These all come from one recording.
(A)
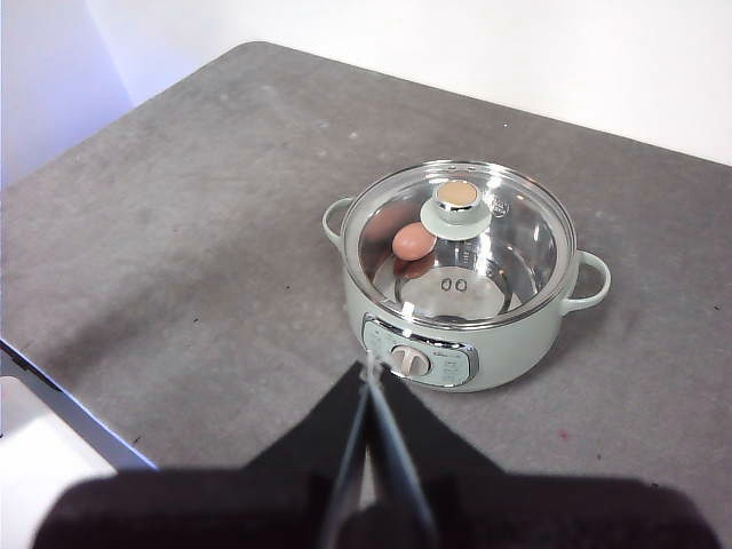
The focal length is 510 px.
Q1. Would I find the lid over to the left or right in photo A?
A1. right

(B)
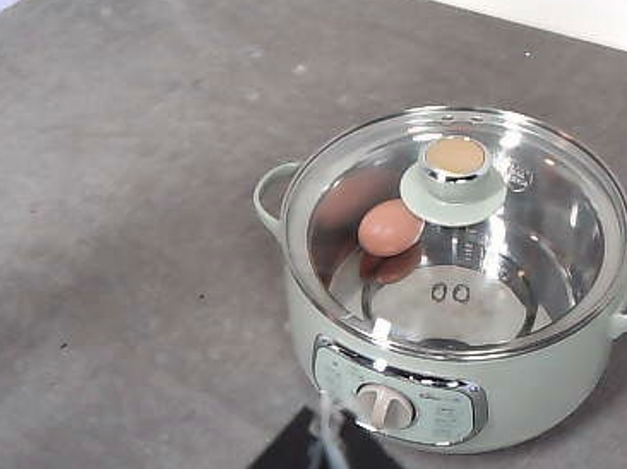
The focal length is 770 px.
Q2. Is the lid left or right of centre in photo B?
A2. right

